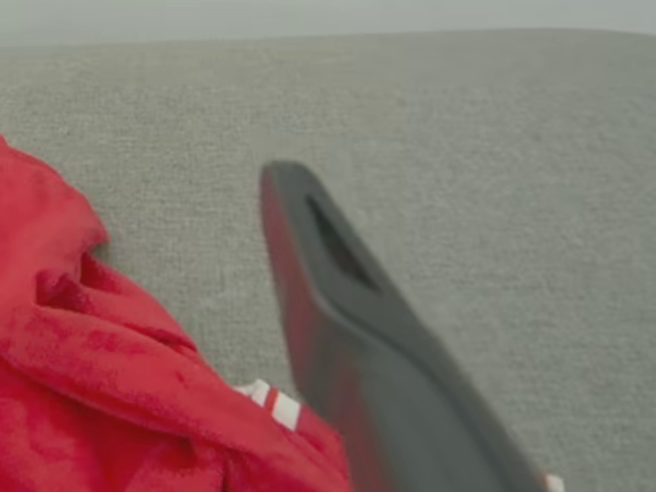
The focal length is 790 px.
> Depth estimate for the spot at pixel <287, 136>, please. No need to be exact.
0.40 m.
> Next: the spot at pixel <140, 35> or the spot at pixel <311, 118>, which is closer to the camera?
The spot at pixel <311, 118>.
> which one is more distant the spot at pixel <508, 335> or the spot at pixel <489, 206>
The spot at pixel <489, 206>.
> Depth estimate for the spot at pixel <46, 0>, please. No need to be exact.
0.62 m.
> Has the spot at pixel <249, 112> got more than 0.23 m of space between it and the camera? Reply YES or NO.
YES.
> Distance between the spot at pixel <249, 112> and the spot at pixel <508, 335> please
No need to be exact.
0.17 m.
